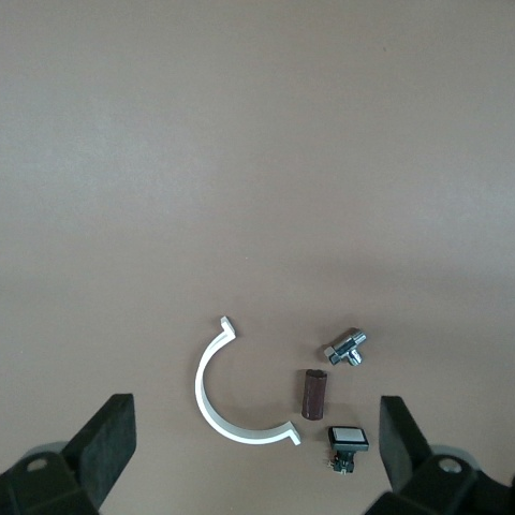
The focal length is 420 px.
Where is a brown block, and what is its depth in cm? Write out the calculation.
Location: (313, 393)
Edge pixels: (311, 420), (316, 370)
Size in the image = sqrt((316 - 311)^2 + (420 - 370)^2) = 50 px
Actual size: about 6.7 cm
Distance = focal length * actual size / size in the image = 420 * 6.7 / 50 = 56.3 cm
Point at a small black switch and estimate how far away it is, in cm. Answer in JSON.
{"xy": [348, 440], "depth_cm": 56.0}
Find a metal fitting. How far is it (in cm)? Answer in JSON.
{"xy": [344, 346], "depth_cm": 55.3}
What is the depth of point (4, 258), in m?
0.52
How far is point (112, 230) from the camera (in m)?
0.53
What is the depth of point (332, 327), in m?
0.57
